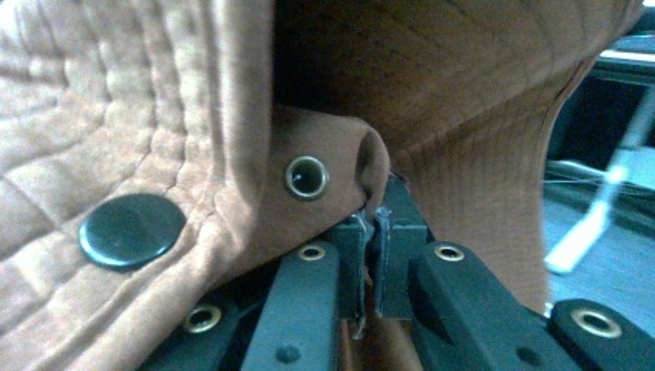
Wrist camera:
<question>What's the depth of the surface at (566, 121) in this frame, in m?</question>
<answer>The camera is 1.41 m from the surface at (566, 121).</answer>
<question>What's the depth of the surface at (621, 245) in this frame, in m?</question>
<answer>Looks like 1.33 m.</answer>
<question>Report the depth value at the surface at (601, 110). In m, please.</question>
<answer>About 1.37 m from the camera.</answer>
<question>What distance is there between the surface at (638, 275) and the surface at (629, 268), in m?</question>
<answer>Roughly 0.04 m.</answer>
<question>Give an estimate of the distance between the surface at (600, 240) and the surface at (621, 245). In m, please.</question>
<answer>The distance is about 0.07 m.</answer>
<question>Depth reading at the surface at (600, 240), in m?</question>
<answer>Roughly 1.36 m.</answer>
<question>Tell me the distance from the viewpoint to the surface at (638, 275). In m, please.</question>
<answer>Depth: 1.20 m.</answer>
